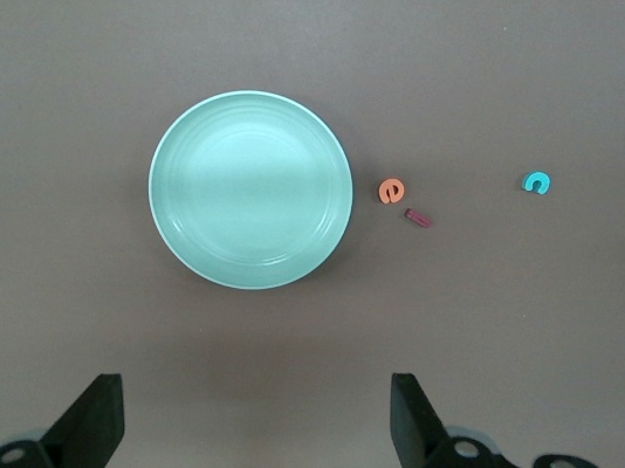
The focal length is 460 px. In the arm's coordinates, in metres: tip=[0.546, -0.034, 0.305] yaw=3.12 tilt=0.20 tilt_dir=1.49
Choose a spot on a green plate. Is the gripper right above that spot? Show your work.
Green plate: pixel (251, 188)
Where the gripper would land: (280, 186)
Offset right in the image ≈ -0.029 m
Offset up in the image ≈ -0.003 m
Image right, in the arm's axes = (cos(yaw), sin(yaw)) = (cos(3.12), sin(3.12)) = (-1.000, 0.022)
Image up, in the arm's axes = (-sin(yaw), cos(yaw)) = (-0.022, -1.000)
Move = offset right × image right + offset up × image up = -0.029 × (-1.000, 0.022) + (-0.003) × (-0.022, -1.000) = (0.029, 0.002) m
Goal = tip + move = (0.546, -0.034) + (0.029, 0.002) = (0.575, -0.032) m
Distance to move = √(0.029² + 0.002²) = 0.029 m
Lined up (within 0.02 m)? 0.029 ≥ 0.02, so no
